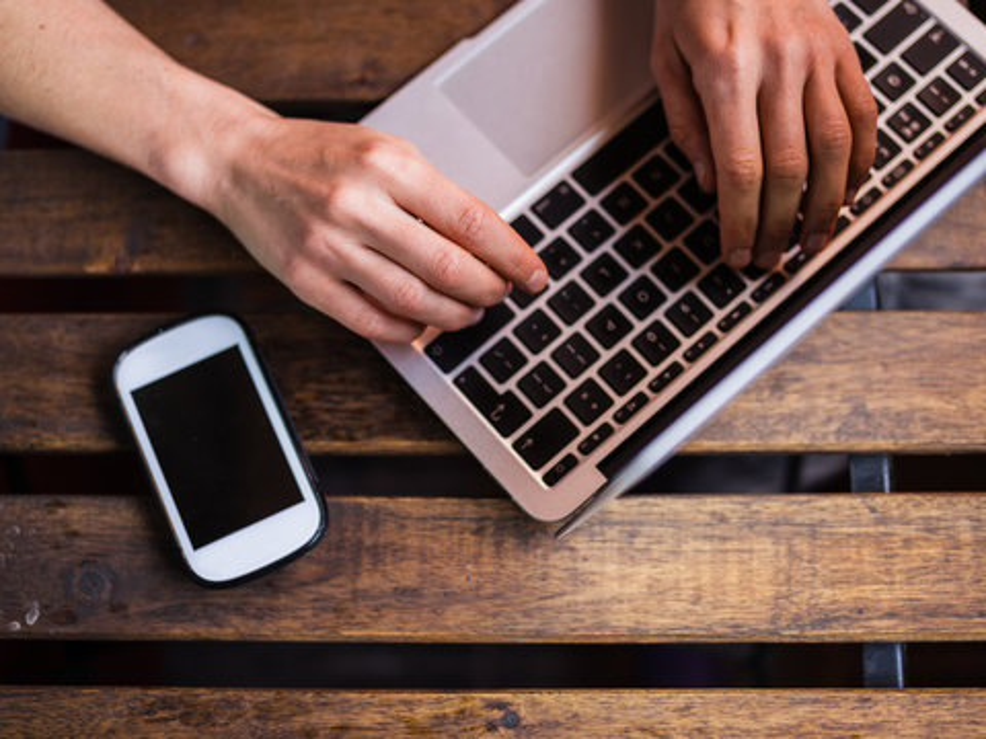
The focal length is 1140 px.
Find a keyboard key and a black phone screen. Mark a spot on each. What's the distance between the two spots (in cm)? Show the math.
Keyboard key: pixel (623, 150), depth ≈ 49.7 cm
Black phone screen: pixel (216, 446), depth ≈ 49.3 cm
Offset across the image ≈ 21.9 cm
Depth offset = 49.7 - 49.3 = 0.4 cm
Straight-line distance = sqrt(offset across the image^2 + depth offset^2) = sqrt(21.9^2 + 0.4^2) = 21.9 cm
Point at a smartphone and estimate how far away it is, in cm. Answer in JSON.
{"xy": [218, 450], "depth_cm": 49.3}
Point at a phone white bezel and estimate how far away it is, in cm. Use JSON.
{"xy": [255, 534], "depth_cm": 48.5}
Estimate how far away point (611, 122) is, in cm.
50.3
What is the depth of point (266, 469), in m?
0.492
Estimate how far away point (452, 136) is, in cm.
50.6
